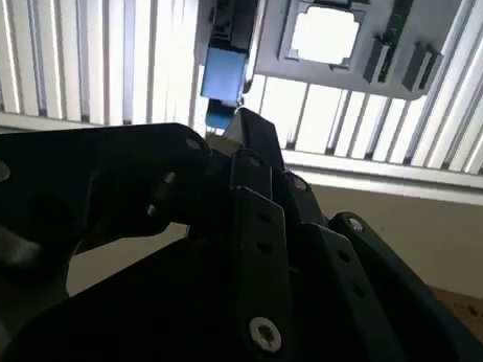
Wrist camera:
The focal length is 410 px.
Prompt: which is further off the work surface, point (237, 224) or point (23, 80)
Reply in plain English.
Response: Of point (237, 224) and point (23, 80), point (237, 224) is higher.

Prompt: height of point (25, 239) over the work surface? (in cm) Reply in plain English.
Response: Point (25, 239) is 30.4 cm above the work surface.

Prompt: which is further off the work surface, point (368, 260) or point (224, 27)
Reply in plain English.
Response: The one that's higher is point (368, 260).

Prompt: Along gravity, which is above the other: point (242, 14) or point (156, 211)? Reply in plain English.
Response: Of point (242, 14) and point (156, 211), point (156, 211) is higher.

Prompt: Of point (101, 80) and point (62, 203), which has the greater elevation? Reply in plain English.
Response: Of point (101, 80) and point (62, 203), point (62, 203) is higher.

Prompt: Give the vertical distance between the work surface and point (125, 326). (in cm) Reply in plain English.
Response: Point (125, 326) is 31.2 cm above the work surface.

